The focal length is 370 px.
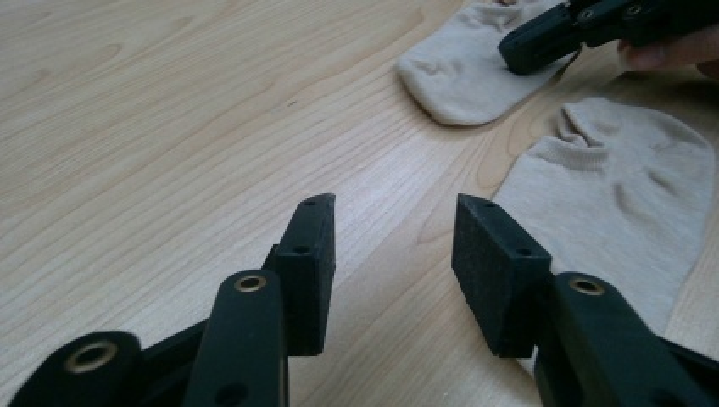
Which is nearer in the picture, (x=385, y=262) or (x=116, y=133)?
(x=385, y=262)

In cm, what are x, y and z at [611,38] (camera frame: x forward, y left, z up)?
(19.4, -13.4, 8.8)

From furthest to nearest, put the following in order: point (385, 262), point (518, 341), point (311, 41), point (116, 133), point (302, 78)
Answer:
point (311, 41) > point (302, 78) > point (116, 133) > point (385, 262) > point (518, 341)

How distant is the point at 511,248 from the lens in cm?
7.8

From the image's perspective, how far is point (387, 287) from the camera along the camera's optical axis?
0.494 feet

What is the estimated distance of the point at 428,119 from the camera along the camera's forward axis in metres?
0.208

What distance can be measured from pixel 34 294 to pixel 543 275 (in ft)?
0.578

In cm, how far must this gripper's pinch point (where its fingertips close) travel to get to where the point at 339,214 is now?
5.8

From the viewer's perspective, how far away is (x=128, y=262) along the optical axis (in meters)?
0.150

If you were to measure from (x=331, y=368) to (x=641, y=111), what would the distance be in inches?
8.65

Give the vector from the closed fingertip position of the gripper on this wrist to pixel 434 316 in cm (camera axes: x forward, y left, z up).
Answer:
(3.1, -2.0, -3.7)

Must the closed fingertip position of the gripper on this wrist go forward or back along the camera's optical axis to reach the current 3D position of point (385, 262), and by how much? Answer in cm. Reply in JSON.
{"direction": "forward", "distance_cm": 4.3}

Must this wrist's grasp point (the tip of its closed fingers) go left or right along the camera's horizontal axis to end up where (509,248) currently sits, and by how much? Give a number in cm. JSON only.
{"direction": "right", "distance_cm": 2.2}

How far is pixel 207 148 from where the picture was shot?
0.187m

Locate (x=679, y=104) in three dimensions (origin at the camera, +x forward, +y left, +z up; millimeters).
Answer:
(229, -200, 62)

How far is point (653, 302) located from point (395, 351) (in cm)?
11.1

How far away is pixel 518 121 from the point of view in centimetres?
21.2

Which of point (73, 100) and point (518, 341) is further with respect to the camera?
point (73, 100)

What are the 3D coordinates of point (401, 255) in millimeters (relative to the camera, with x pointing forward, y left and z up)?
(159, -18, -22)

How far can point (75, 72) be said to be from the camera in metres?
0.214

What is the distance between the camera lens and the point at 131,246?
6.05 inches

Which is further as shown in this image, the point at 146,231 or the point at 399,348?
the point at 146,231

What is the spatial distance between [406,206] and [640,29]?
0.151 m

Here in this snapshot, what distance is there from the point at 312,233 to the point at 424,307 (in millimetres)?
81

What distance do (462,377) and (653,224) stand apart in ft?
0.387

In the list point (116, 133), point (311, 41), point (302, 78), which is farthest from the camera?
point (311, 41)

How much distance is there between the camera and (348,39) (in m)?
0.248
